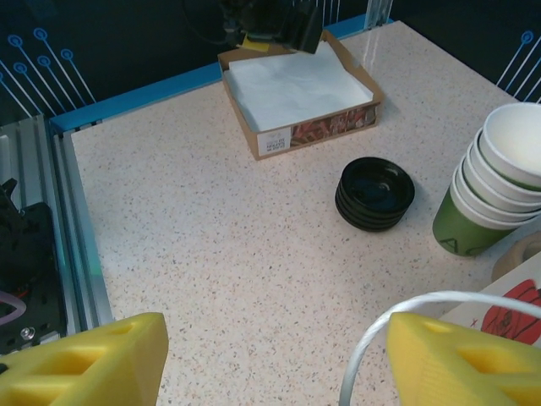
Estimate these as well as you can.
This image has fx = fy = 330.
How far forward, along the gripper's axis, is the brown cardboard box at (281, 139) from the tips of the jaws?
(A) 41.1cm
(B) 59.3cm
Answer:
A
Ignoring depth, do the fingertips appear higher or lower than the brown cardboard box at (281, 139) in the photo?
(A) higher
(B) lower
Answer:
B
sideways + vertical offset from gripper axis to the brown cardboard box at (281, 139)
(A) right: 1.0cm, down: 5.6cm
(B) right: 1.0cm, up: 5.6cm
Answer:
A
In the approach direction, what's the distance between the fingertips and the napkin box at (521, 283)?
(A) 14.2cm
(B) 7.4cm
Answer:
B
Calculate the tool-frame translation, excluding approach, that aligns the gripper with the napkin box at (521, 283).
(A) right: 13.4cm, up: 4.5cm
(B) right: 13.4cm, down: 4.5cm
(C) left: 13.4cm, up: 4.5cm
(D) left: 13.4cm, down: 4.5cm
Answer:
B
